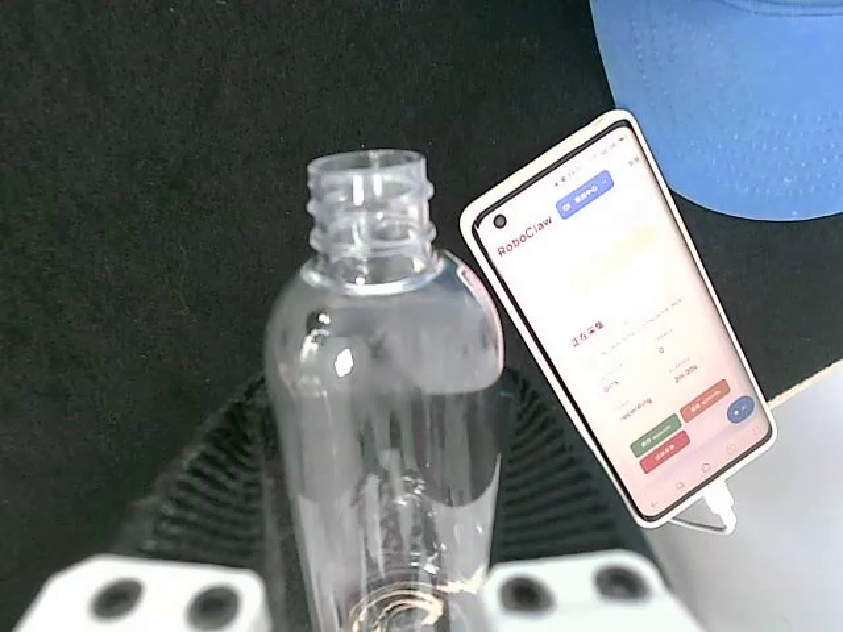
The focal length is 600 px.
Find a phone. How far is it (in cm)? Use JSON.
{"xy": [619, 317], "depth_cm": 23.3}
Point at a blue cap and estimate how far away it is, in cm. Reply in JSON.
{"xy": [725, 92], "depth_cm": 20.8}
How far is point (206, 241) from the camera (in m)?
0.202
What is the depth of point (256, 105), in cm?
19.6
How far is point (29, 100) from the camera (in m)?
0.184
